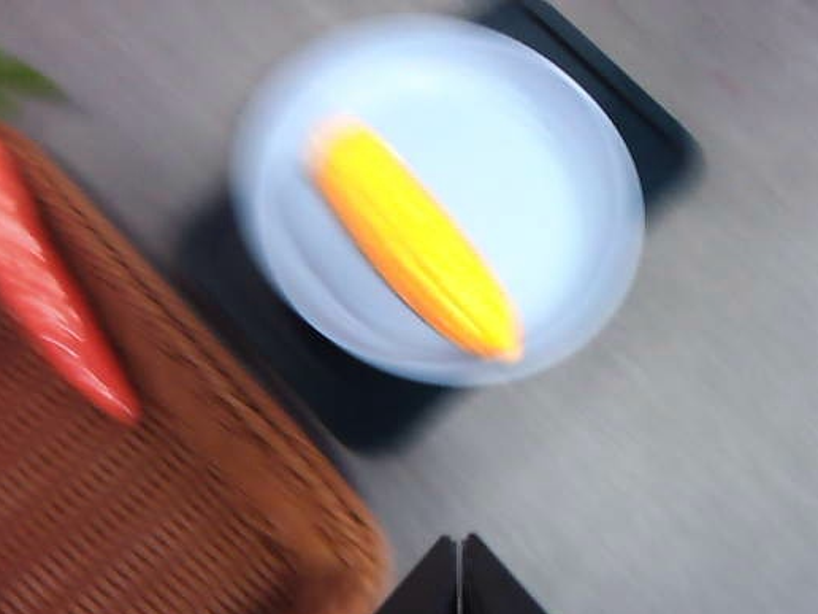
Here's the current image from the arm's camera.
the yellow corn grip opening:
4.6 cm.
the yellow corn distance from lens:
35.8 cm.
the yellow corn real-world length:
16.6 cm.
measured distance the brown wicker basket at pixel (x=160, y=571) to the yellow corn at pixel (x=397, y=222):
19.9 cm.
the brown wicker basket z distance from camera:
33.3 cm.
